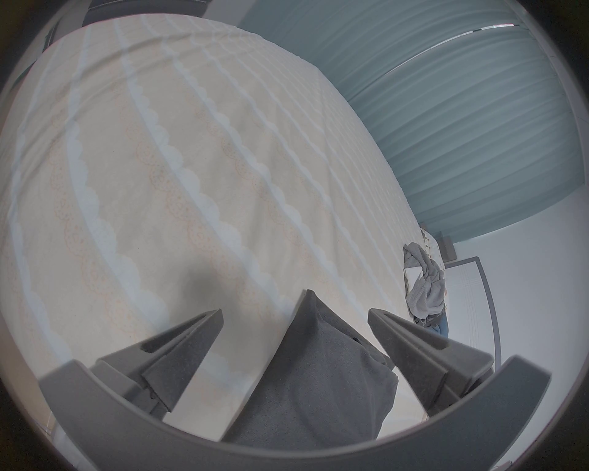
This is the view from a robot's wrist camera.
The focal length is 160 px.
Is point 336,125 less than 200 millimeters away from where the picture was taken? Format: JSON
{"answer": false}
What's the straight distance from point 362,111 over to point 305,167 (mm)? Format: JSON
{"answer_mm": 1370}
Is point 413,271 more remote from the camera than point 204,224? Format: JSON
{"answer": true}
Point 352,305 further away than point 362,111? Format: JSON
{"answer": false}
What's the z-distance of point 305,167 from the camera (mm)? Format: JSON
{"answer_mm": 227}
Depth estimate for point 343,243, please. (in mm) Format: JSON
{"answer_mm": 234}
